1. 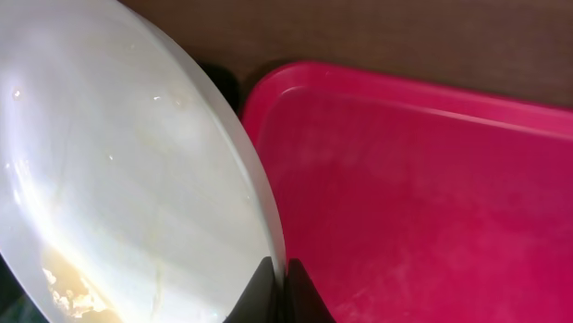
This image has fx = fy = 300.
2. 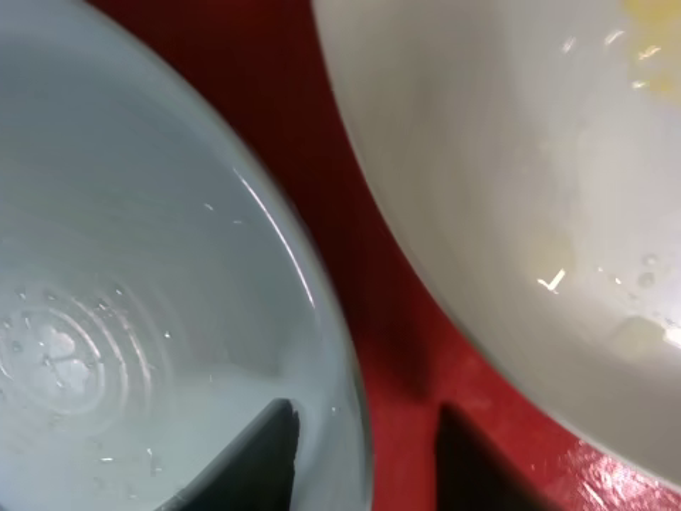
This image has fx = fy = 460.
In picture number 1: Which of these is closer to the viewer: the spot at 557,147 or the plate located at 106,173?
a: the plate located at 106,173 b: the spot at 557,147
a
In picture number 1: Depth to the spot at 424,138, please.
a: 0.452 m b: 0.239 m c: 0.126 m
b
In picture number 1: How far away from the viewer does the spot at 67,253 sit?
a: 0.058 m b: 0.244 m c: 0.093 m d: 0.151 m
d
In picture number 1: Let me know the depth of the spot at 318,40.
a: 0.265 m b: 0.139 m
a
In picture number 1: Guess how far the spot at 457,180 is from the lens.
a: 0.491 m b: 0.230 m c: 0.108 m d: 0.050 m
b
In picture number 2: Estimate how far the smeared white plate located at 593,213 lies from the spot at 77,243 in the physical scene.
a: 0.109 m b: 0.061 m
a
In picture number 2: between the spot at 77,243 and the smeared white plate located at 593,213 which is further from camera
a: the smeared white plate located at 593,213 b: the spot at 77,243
b
